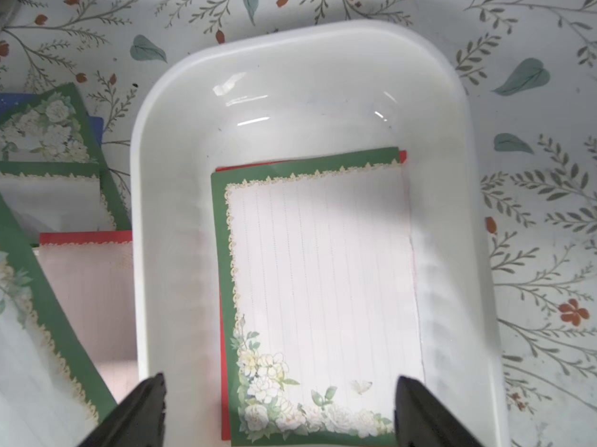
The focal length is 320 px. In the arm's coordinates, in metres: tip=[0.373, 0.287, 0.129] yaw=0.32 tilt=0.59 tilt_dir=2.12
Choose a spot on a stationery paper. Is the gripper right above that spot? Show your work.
Stationery paper: pixel (320, 289)
Spot straight below the gripper: (312, 319)
Offset right in the image: about 0.005 m
Offset up in the image: about 0.017 m
Image right, in the arm's axes = (cos(yaw), sin(yaw)) = (cos(0.32), sin(0.32)) = (0.949, 0.315)
Image up, in the arm's axes = (-sin(yaw), cos(yaw)) = (-0.315, 0.949)
Move = offset right * image right + offset up * image up = 0.005 * (0.949, 0.315) + 0.017 * (-0.315, 0.949) = (-0.001, 0.018) m
Target = tip + move = (0.373, 0.287) + (-0.001, 0.018) = (0.372, 0.305) m
Length of the move = sqrt((-0.001)^2 + 0.018^2) = 0.018 m
Lined up (within 0.02 m)? 0.018 < 0.02, so yes
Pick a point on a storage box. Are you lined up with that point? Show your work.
Storage box: pixel (144, 250)
Spot straight below the gripper: (312, 319)
Offset right in the image: about -0.083 m
Offset up in the image: about 0.040 m
Image right, in the arm's axes = (cos(yaw), sin(yaw)) = (cos(0.32), sin(0.32)) = (0.949, 0.315)
Image up, in the arm's axes = (-sin(yaw), cos(yaw)) = (-0.315, 0.949)
Move = offset right * image right + offset up * image up = -0.083 * (0.949, 0.315) + 0.040 * (-0.315, 0.949) = (-0.091, 0.012) m
Target = tip + move = (0.373, 0.287) + (-0.091, 0.012) = (0.282, 0.299) m
Length of the move = sqrt((-0.091)^2 + 0.012^2) = 0.092 m
Lined up (within 0.02 m)? 0.092 >= 0.02, so no
